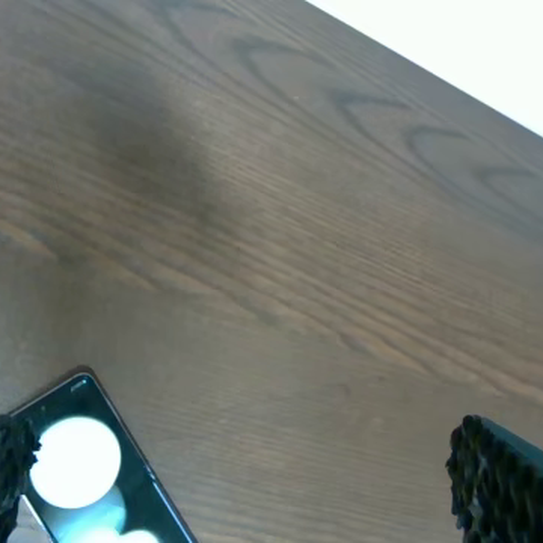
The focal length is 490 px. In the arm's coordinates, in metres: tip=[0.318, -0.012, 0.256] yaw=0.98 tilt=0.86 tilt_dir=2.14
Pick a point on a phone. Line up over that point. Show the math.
Phone: pixel (134, 512)
Spot straight below the gripper: (74, 431)
Offset right in the picture ≈ 0.044 m
Offset up in the picture ≈ -0.051 m
Picture right, in the arm's axes = (cos(yaw), sin(yaw)) = (cos(0.98), sin(0.98)) = (0.557, 0.830)
Picture up, in the arm's axes = (-sin(yaw), cos(yaw)) = (-0.830, 0.557)
Move = offset right * picture right + offset up * picture up = 0.044 * (0.557, 0.830) + (-0.051) * (-0.830, 0.557) = (0.067, 0.008) m
Goal = tip + move = (0.318, -0.012) + (0.067, 0.008) = (0.385, -0.004) m
Distance to move = sqrt(0.067^2 + 0.008^2) = 0.067 m
Lined up to begin with (within 0.02 m)? 0.067 >= 0.02, so no
